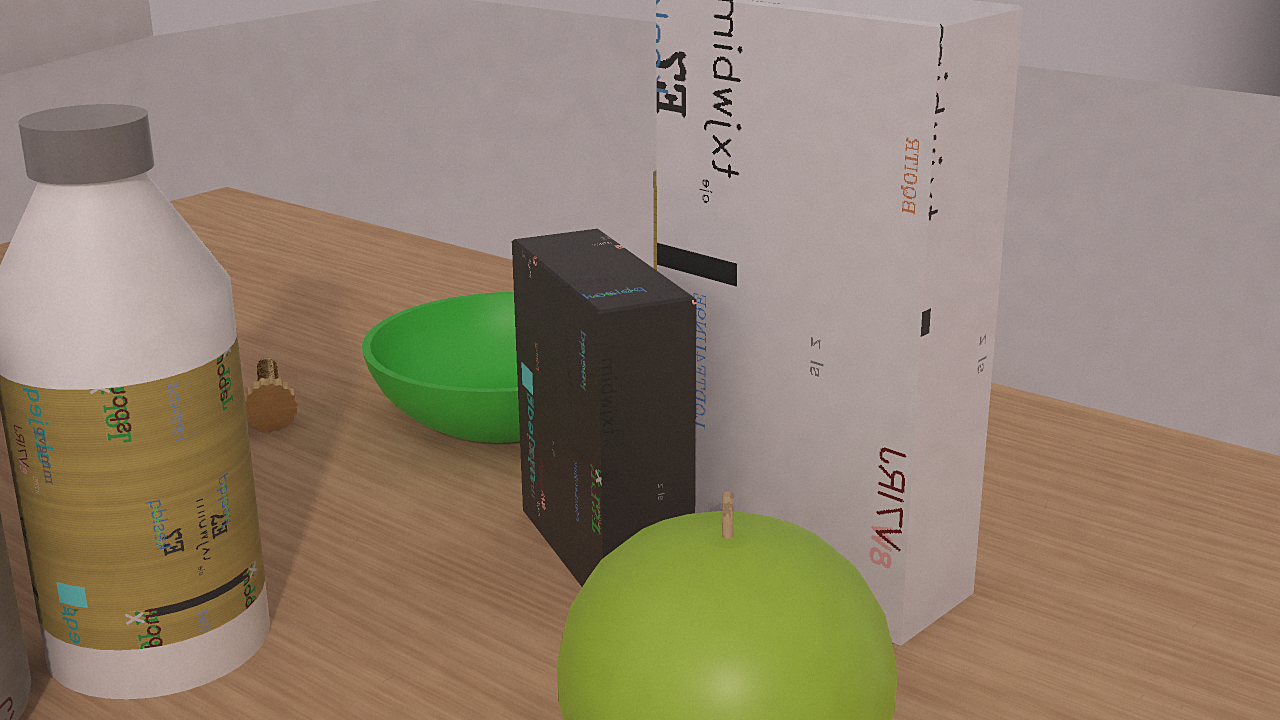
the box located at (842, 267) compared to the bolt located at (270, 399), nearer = the box
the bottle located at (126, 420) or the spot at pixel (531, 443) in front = the bottle located at (126, 420)
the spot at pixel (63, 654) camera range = 395 mm
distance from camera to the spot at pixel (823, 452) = 412 mm
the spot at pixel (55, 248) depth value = 359 mm
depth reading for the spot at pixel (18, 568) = 459 mm
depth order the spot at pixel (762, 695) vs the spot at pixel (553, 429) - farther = the spot at pixel (553, 429)
